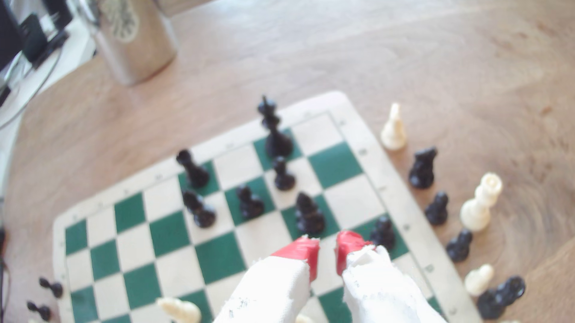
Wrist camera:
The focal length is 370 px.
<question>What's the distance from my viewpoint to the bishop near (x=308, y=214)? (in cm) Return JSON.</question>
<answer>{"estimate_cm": 24.0}</answer>
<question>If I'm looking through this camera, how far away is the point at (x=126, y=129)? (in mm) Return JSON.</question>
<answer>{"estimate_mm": 333}</answer>
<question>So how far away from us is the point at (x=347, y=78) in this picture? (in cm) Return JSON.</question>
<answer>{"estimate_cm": 32.4}</answer>
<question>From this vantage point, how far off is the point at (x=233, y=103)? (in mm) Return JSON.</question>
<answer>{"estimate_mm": 326}</answer>
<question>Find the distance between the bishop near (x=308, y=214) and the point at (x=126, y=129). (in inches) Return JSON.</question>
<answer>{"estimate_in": 8.4}</answer>
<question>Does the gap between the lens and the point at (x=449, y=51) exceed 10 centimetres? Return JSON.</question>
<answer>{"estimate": true}</answer>
